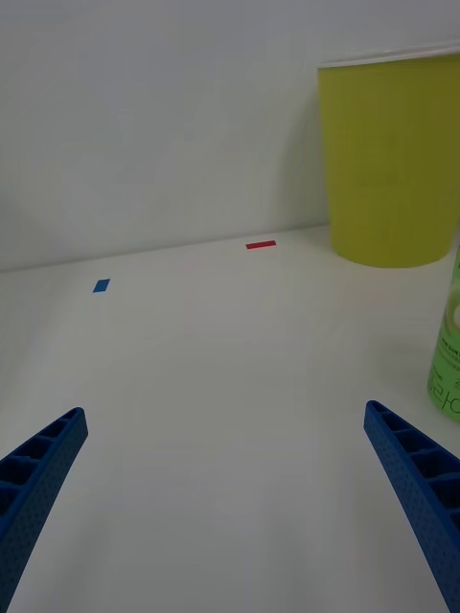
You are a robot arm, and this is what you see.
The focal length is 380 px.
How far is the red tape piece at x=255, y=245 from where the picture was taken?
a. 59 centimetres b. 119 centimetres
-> a
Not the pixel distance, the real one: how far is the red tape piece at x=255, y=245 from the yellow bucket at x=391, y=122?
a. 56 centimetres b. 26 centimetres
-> b
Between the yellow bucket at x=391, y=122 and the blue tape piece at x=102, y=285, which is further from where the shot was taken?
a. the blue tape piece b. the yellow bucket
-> a
